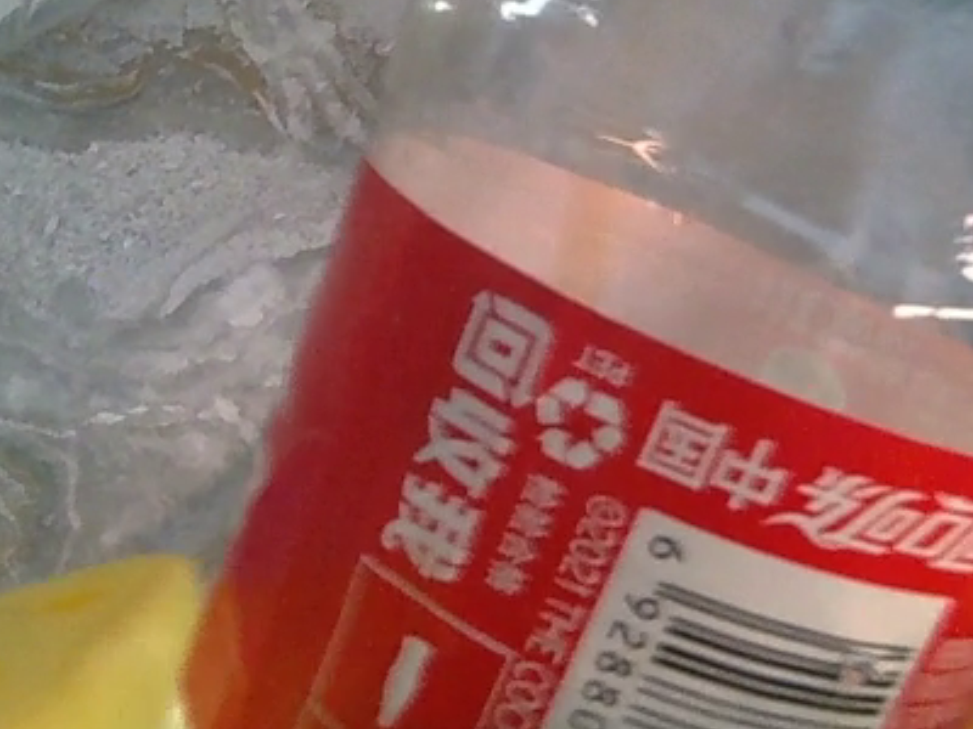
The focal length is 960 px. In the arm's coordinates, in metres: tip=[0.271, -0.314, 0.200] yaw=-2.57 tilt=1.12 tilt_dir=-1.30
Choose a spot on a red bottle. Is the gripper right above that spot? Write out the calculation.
Red bottle: pixel (682, 472)
Where the gripper would land: (560, 612)
Offset right in the picture ≈ -0.014 m (measured parallel to the ground, though from here the point appears right of the landing spot)
Offset up in the picture ≈ 0.000 m
Picture right, in the arm's axes = (cos(yaw), sin(yaw)) = (cos(-2.57), sin(-2.57)) = (-0.841, -0.541)
Picture up, in the arm's axes = (-sin(yaw), cos(yaw)) = (0.541, -0.841)
Move = offset right × picture right + offset up × picture up = -0.014 × (-0.841, -0.541) + 0.000 × (0.541, -0.841) = (0.012, 0.008) m
Target = tip + move = (0.271, -0.314) + (0.012, 0.008) = (0.283, -0.306) m
Length of the move = √(0.012² + 0.008²) = 0.014 m
Lined up (within 0.02 m)? 0.014 < 0.02, so yes
